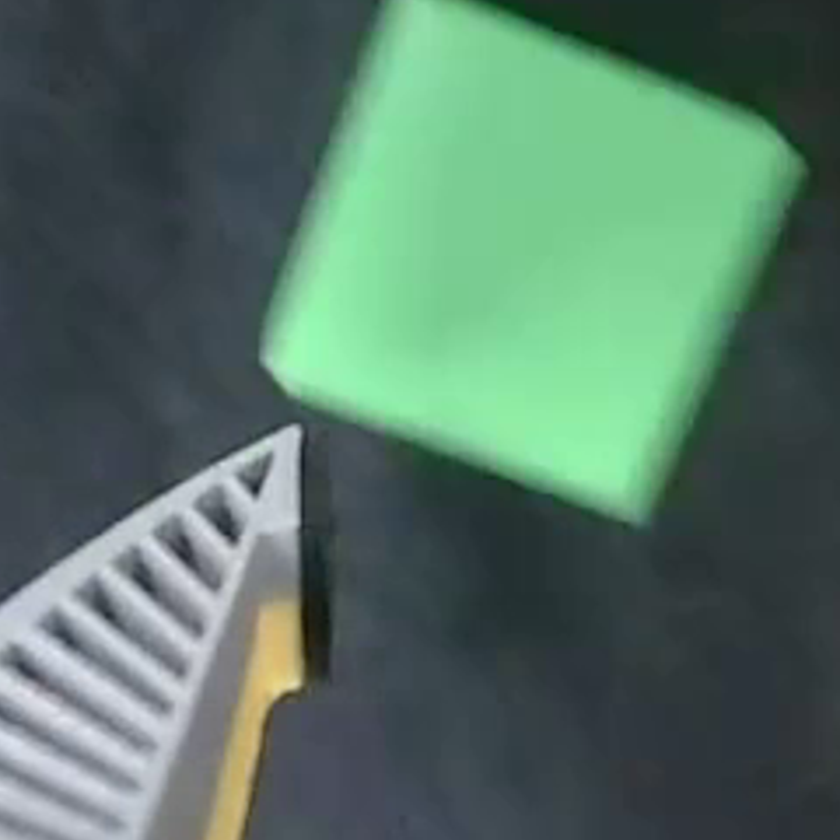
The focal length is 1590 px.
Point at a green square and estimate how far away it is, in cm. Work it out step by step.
Pixel: (537, 229)
Opposite edges: (450, 453), (604, 55)
Size in the image = sqrt((604 - 450)^2 + (453 - 55)^2) = 427 px
Actual size: about 3.9 cm
Depth = focal length * actual size / size in the image = 1590 * 3.9 / 427 = 14.5 cm
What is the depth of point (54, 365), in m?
0.155
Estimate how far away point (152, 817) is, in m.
0.091
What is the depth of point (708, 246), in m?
0.138
